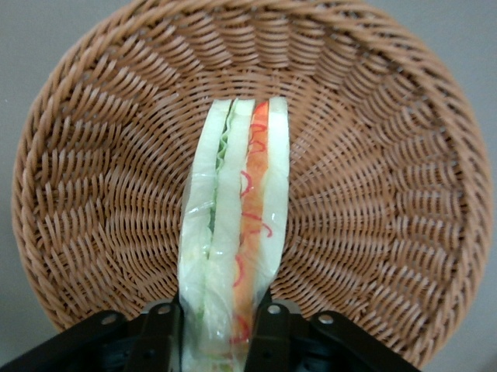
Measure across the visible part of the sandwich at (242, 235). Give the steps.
Actual size: about 4.7 cm
Endpoints: (181, 231), (284, 238)
Size in pixels = sqrt((284 - 181)^2 + (238 - 231)^2) = 103 px
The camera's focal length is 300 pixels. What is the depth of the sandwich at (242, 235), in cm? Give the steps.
Distance = focal length * actual size / size in pixels = 300 * 4.7 / 103 = 13.7 cm
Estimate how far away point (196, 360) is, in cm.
12.2
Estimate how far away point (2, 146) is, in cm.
23.5
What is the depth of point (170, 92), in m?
0.210
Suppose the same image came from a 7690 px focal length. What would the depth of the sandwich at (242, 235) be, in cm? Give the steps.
Distance = focal length * actual size / size in pixels = 7690 * 4.7 / 103 = 350.9 cm
